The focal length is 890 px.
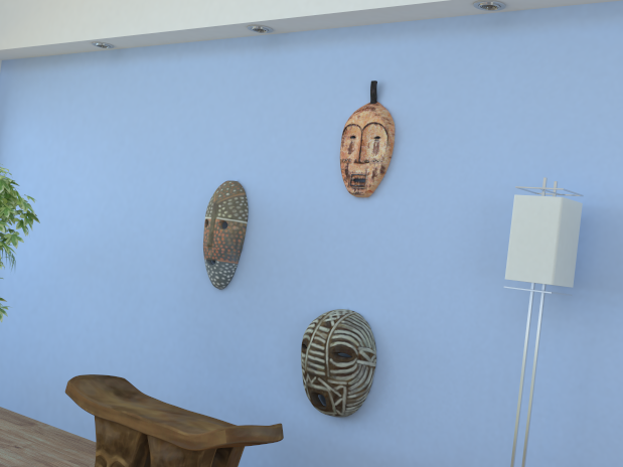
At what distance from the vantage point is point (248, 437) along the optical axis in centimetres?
325

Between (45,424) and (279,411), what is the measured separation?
1.77 m

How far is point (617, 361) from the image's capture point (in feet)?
10.4

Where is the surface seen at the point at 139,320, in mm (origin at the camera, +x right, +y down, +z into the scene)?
(-918, 464, 4721)

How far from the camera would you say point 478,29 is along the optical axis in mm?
3631

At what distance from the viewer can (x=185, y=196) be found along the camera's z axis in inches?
181

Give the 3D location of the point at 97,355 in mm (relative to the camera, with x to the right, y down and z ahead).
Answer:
(-1192, 680, 4910)

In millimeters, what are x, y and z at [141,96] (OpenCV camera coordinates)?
(-941, -760, 4896)

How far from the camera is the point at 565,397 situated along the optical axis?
3265 mm

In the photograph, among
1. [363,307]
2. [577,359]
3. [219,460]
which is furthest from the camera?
[363,307]

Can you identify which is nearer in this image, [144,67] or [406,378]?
[406,378]

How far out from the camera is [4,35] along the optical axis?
5.46m

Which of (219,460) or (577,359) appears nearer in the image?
(577,359)

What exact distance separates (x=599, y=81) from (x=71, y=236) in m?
3.12

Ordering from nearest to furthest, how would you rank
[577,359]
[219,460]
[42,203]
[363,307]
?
1. [577,359]
2. [219,460]
3. [363,307]
4. [42,203]

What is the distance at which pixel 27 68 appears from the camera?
5618 mm

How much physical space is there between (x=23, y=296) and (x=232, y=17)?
2.31 metres

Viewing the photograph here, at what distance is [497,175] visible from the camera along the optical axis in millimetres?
3515

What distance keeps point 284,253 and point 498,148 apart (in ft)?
3.74

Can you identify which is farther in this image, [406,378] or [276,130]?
[276,130]

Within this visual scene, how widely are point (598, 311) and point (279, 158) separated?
1.66 metres

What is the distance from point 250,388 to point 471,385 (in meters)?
1.15

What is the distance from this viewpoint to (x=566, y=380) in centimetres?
327
